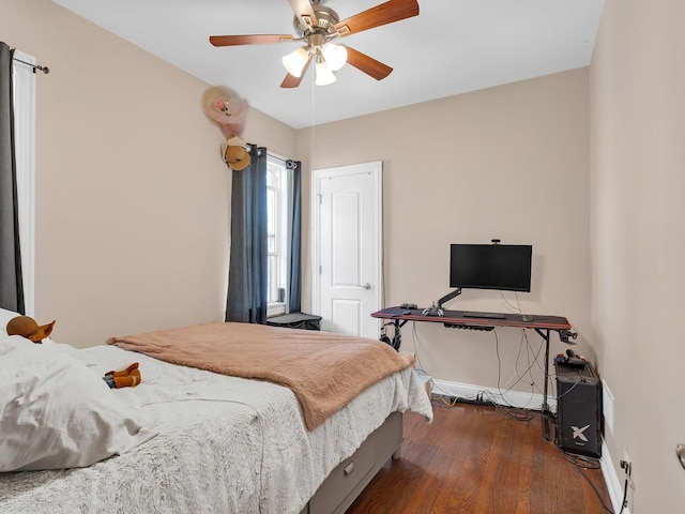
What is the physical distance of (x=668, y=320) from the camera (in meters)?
1.22

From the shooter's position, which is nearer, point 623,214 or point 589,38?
point 623,214

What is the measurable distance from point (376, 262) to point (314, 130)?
5.67ft

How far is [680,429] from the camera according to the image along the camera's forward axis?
1.09 metres

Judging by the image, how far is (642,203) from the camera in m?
1.54

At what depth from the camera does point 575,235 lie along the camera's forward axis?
307 cm

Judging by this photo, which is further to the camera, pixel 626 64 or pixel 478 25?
pixel 478 25

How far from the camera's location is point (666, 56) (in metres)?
1.24

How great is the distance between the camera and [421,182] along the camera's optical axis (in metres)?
3.72

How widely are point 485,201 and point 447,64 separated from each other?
1.20 m

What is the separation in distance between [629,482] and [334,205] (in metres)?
3.26

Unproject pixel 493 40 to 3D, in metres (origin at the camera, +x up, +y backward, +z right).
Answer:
(1.54, -2.70, 1.08)

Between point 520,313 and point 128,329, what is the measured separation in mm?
3080

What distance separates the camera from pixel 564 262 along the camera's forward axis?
3.11 meters

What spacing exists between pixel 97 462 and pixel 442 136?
3529 mm

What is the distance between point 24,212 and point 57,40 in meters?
1.08

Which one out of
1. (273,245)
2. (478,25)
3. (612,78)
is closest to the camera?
(612,78)

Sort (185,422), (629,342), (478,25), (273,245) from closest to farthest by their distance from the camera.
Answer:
(185,422), (629,342), (478,25), (273,245)

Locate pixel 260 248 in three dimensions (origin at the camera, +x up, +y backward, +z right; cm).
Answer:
(8, -371, -80)

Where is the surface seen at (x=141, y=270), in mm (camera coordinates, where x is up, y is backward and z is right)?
(-97, -2758, -1461)

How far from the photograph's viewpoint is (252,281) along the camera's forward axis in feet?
11.8

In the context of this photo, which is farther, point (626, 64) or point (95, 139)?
point (95, 139)

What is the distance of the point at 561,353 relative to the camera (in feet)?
9.69
